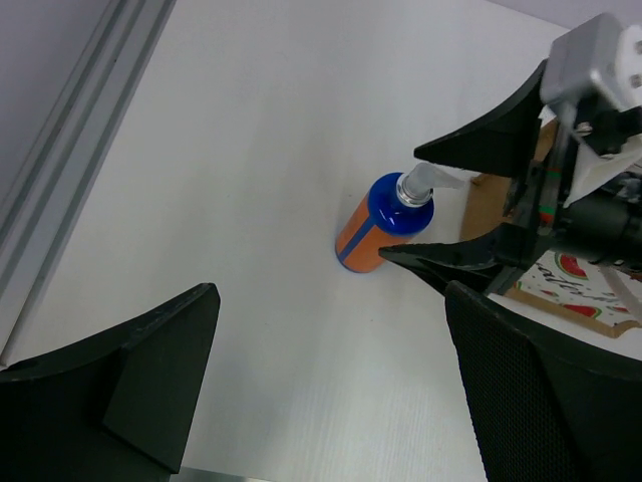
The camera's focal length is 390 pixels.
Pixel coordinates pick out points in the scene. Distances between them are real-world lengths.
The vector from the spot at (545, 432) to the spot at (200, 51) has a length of 52.8 cm.
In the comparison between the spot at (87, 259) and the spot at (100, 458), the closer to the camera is the spot at (100, 458).
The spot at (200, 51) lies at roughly 48.3 cm from the camera.
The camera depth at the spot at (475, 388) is 11.8 cm.
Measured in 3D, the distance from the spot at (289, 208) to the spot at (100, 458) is 37.1 cm.
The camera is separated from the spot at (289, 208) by 43.9 cm.
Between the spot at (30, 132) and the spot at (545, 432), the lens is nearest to the spot at (545, 432).
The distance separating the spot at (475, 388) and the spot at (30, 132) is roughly 52.9 cm.
